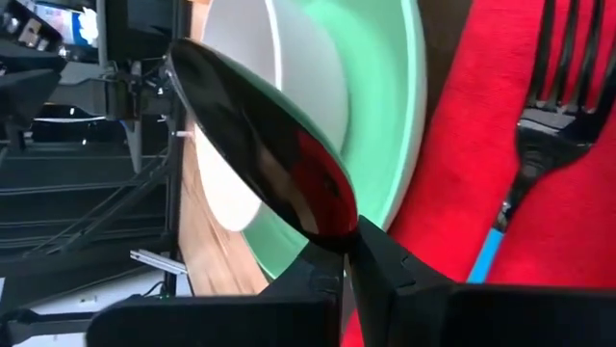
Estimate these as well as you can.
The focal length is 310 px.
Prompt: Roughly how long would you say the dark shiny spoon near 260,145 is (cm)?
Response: 6.7 cm

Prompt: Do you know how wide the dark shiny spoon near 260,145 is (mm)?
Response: 22 mm

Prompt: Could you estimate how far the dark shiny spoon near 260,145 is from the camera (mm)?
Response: 75 mm

